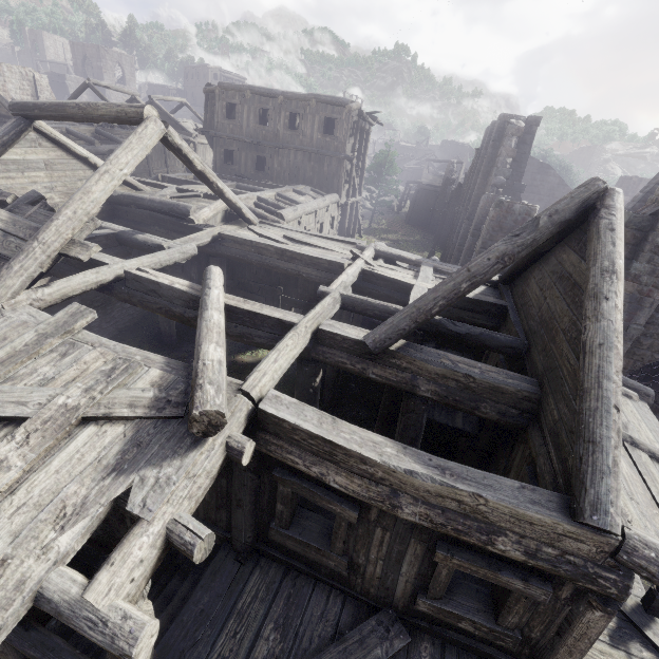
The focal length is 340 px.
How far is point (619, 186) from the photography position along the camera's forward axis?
40654 millimetres

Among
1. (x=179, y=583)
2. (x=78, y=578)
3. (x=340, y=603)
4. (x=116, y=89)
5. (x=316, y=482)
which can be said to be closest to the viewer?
(x=78, y=578)

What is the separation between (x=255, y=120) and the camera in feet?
72.9

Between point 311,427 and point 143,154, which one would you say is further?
point 143,154

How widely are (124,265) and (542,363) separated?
8921 mm

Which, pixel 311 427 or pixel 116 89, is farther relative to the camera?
pixel 116 89

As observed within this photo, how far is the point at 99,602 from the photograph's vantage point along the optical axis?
2863 mm

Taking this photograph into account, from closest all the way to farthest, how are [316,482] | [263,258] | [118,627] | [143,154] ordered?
1. [118,627]
2. [316,482]
3. [143,154]
4. [263,258]

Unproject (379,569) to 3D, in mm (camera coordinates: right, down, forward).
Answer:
(746, 3581, 5012)

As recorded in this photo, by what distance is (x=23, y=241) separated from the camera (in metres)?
6.52

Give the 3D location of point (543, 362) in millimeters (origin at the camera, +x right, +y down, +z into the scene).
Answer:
(3829, 597, 6052)

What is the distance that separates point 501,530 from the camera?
3941 millimetres

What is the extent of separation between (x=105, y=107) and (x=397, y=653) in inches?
479

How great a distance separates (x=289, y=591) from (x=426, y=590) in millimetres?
2142

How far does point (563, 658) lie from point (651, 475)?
2.72 m

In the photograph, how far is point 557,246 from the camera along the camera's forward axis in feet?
24.0

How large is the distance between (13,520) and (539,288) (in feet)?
30.4

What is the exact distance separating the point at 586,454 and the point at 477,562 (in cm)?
185

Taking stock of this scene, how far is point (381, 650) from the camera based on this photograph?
4.79 m

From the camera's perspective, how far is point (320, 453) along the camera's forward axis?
14.6 feet

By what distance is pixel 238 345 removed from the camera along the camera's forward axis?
14.9 metres

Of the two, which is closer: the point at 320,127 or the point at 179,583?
the point at 179,583

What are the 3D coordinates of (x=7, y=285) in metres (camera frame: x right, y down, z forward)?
(-5.44, -0.74, 5.72)
